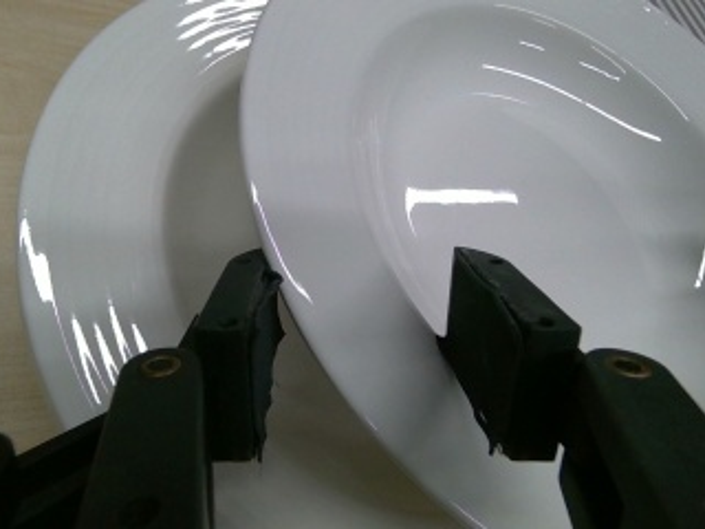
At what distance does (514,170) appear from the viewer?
171 mm

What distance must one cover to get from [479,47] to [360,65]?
2.71 inches

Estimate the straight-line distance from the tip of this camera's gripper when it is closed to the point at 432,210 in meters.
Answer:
0.04

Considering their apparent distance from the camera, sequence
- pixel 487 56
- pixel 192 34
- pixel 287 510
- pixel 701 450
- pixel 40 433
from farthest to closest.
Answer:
pixel 487 56 > pixel 192 34 > pixel 40 433 > pixel 287 510 > pixel 701 450

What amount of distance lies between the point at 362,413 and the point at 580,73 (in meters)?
0.16

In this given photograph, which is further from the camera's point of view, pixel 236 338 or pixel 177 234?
pixel 177 234

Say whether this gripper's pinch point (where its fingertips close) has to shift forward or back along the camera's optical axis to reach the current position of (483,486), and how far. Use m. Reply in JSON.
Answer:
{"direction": "back", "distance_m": 0.028}

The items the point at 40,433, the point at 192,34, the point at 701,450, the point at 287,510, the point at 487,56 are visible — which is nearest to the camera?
the point at 701,450

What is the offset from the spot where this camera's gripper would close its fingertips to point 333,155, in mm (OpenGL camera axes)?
(-7, 31, 11)

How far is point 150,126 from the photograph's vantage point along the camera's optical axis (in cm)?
12.1

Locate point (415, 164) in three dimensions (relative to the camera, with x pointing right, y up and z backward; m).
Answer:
(0.019, 0.031, -0.150)

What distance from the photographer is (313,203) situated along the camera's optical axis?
0.315 feet

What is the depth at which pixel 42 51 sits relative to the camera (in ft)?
0.53

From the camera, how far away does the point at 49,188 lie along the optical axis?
0.336 ft

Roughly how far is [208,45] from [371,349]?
10.6 centimetres

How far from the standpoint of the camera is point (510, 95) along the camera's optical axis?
0.18 m

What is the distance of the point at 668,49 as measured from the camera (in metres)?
0.19

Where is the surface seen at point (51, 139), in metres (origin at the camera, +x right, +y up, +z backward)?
(-0.069, 0.029, -0.106)

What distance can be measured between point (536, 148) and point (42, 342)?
0.17m

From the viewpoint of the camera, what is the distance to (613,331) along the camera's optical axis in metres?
0.16

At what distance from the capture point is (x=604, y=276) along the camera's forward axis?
17.0 centimetres

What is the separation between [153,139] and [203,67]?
0.03m

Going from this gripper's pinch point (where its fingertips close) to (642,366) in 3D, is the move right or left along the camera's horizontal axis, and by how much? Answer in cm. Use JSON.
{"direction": "right", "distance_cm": 3.7}

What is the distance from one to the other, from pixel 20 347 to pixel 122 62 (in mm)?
81

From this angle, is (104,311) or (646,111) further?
(646,111)

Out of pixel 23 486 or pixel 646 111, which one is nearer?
pixel 23 486

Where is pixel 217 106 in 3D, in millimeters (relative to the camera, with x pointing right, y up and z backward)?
(-40, 46, -138)
